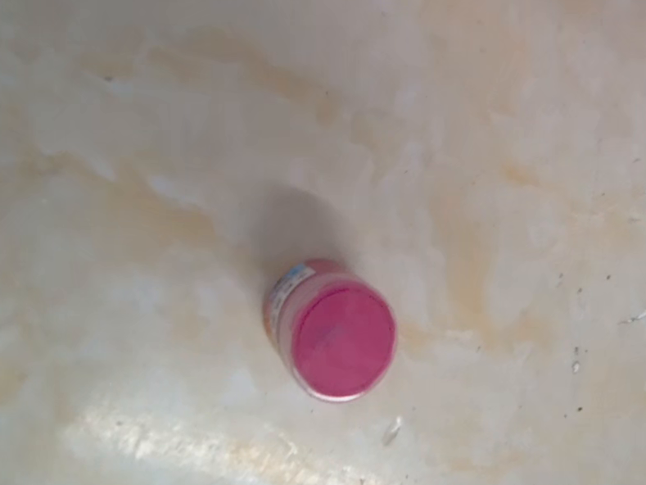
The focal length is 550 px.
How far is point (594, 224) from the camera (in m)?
0.229
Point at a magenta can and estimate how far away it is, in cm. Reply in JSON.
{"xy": [327, 314], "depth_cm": 15.1}
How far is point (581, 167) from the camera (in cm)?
22.3
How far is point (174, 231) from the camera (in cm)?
16.1
